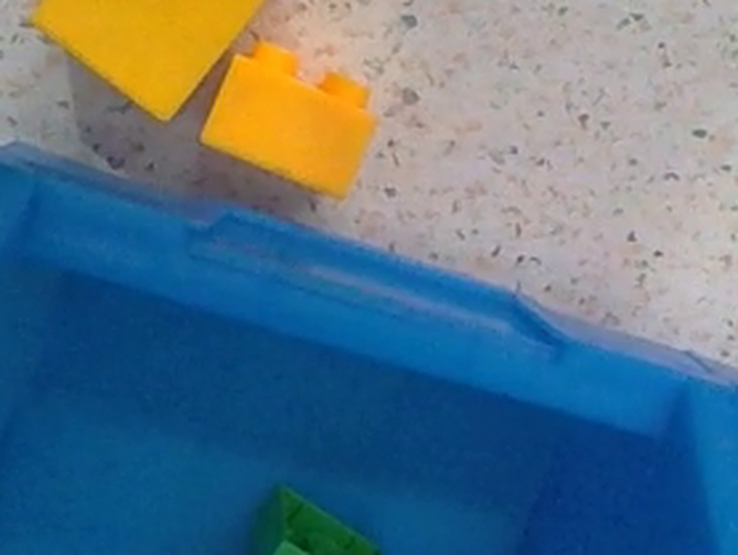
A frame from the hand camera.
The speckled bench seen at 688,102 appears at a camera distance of 0.251 m.
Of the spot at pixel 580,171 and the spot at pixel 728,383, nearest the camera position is the spot at pixel 728,383.
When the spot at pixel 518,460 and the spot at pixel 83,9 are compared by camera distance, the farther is the spot at pixel 518,460.
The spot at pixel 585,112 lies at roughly 0.249 m from the camera.
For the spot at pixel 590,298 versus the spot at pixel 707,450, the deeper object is the spot at pixel 590,298.
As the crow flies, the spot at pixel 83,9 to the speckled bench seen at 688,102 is 0.142 m.
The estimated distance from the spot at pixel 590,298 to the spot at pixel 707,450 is 0.072 m.
